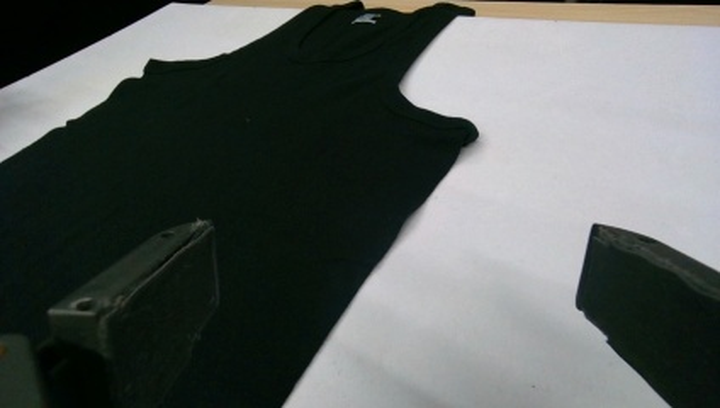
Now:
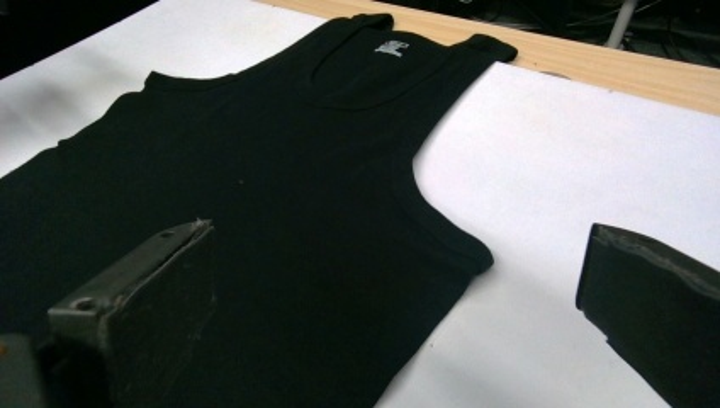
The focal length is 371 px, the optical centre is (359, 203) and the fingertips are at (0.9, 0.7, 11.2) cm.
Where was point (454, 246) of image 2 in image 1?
[442, 125]
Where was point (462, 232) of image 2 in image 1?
[448, 117]
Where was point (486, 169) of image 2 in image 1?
[462, 80]
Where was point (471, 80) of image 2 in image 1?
[438, 30]
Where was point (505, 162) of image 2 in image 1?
[477, 74]
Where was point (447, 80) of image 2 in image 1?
[418, 31]
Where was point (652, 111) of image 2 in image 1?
[593, 28]
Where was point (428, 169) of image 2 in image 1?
[413, 88]
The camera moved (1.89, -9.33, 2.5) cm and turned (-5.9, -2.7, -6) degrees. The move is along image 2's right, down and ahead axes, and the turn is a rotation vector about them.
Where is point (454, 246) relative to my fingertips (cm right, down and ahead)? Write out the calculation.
Same point in image 1: (442, 125)
Lens distortion: small
With the camera's turn undone = (442, 125) rotated by (5.9, 2.7, 6) degrees = (473, 93)
Parallax in y = 93 - 246 = -153 px
Pixels from centre = 93 - 203 = -110 px
Depth = (focal length * move down - pixels from centre * move ahead) / parallax = (371 * (-9.33) - (-110) * 2.5) / (-153) = (-3461.43 - (-275)) / (-153) = -3186.43 / (-153) = 20.8 cm
Right of the camera = (x - centre x) * depth / focal length = (454 - 359) * 20.8 / 371 = 5.3 cm
Down from the camera = (y - centre y) * depth / focal length = (246 - 203) * 20.8 / 371 = 2.4 cm
From the fingertips = (right, down, depth) - fingertips = (5.3, 2.4, 20.8) - (0.9, 0.7, 11.2) = (4.4, 1.7, 9.6) cm
Between the fingers? no
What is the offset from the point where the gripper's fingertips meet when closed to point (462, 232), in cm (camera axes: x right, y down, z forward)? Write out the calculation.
Same point in image 1: (448, 117)
Lens distortion: small
With the camera's turn undone = (448, 117) rotated by (5.9, 2.7, 6) degrees = (481, 86)
Parallax in y = 86 - 232 = -146 px
Pixels from centre = 86 - 203 = -117 px
Depth = (focal length * move down - pixels from centre * move ahead) / parallax = (371 * (-9.33) - (-117) * 2.5) / (-146) = (-3461.43 - (-292.5)) / (-146) = -3168.93 / (-146) = 21.7 cm
Right of the camera = (x - centre x) * depth / focal length = (462 - 359) * 21.7 / 371 = 6.0 cm
Down from the camera = (y - centre y) * depth / focal length = (232 - 203) * 21.7 / 371 = 1.7 cm
From the fingertips = (right, down, depth) - fingertips = (6.0, 1.7, 21.7) - (0.9, 0.7, 11.2) = (5.1, 1.0, 10.5) cm
Between the fingers? no
